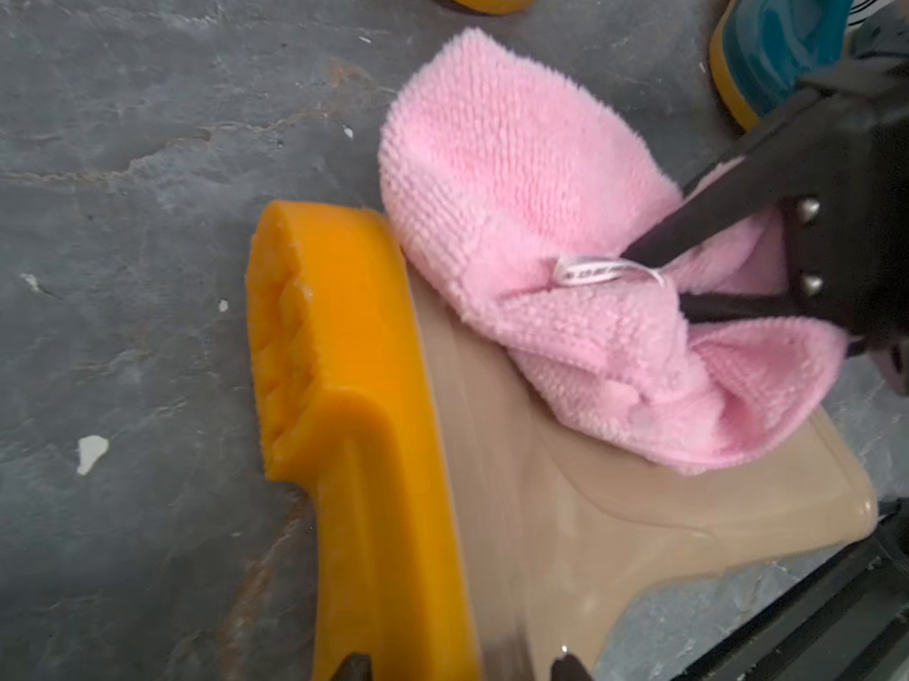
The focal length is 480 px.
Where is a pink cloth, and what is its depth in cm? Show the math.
Location: (521, 177)
Edges: (382, 133), (812, 409)
Span in the image = sqrt((812 - 382)^2 + (409 - 133)^2) = 511 px
Physical span: about 15.1 cm
Distance from the camera = focal length * physical span / span in the image = 480 * 15.1 / 511 = 14.2 cm
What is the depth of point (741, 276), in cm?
15.2
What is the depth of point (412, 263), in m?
0.137
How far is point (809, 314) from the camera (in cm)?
14.2
